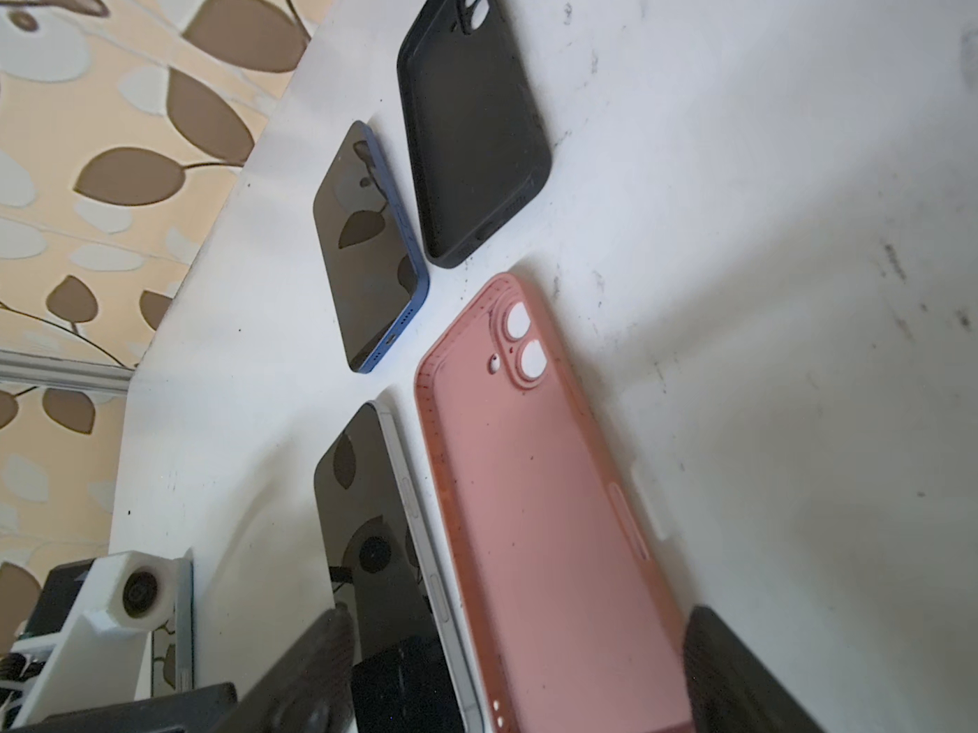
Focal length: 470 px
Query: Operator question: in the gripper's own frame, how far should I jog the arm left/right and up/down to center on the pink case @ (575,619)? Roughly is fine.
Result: 2 centimetres right, then 4 centimetres down
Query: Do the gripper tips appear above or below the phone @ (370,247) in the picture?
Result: below
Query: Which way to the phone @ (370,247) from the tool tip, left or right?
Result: left
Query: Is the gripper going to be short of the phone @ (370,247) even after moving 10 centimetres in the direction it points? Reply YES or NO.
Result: YES
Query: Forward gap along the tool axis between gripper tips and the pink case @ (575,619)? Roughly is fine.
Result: 4 centimetres
